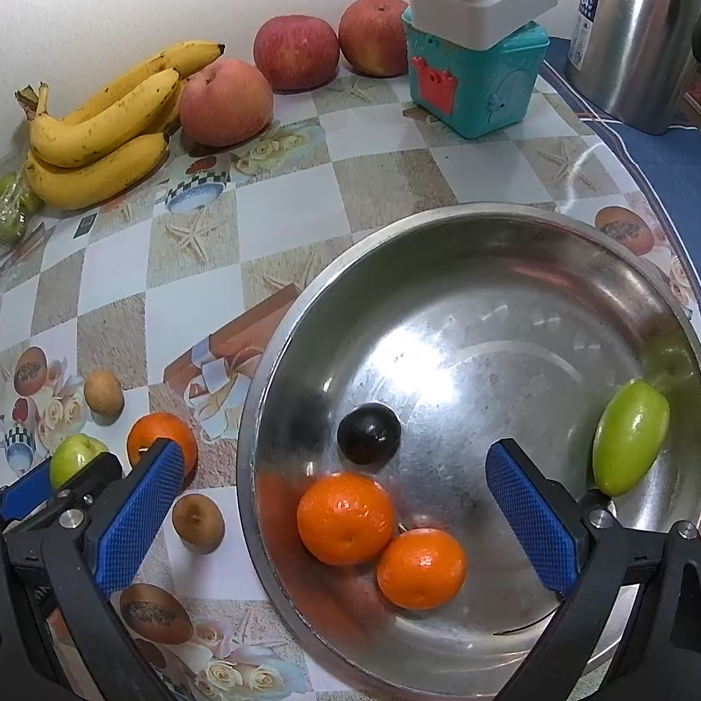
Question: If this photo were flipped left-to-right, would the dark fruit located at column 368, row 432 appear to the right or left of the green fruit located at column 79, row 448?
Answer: left

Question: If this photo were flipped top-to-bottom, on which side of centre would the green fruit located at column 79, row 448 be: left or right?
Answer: left

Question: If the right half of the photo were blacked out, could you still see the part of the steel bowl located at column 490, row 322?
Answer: no

